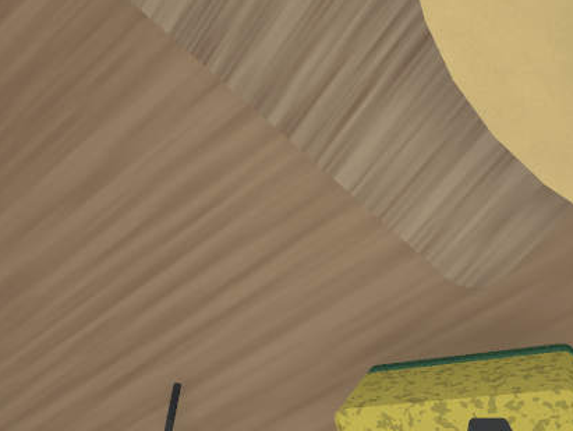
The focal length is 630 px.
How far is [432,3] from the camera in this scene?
159mm

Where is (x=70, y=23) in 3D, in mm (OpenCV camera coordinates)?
(-81, -72, 233)

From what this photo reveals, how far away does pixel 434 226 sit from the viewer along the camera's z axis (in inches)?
7.44

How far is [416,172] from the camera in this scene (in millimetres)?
189

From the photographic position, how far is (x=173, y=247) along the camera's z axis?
0.226 metres

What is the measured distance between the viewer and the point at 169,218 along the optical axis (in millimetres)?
226

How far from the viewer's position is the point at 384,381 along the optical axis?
0.184 metres

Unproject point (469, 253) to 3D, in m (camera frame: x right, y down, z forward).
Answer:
(0.053, 0.011, 0.186)

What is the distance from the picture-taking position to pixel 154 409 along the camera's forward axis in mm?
238

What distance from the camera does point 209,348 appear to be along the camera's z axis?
0.739ft

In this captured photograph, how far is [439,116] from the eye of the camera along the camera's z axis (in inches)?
7.26

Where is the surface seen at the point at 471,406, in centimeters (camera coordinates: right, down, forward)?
(4.4, 4.5, 15.5)
